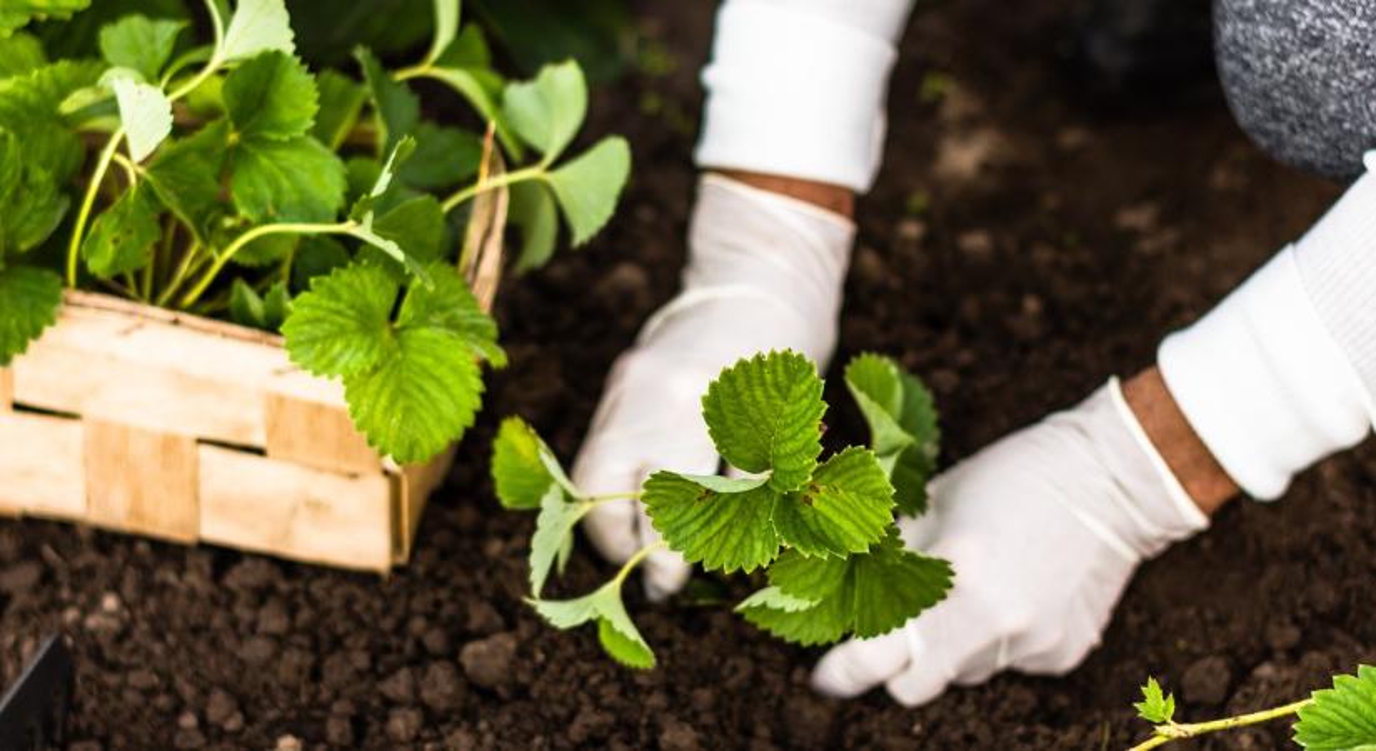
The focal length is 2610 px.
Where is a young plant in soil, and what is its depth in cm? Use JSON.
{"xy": [763, 506], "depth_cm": 108.1}
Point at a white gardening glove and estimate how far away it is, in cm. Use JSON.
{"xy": [701, 337], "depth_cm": 133.3}
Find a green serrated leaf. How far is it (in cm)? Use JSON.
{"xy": [853, 593], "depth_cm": 113.6}
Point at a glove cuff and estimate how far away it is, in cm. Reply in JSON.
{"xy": [1265, 381], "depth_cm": 121.0}
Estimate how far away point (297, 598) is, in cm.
126.2
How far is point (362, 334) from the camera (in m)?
1.128
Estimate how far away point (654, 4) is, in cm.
173.6
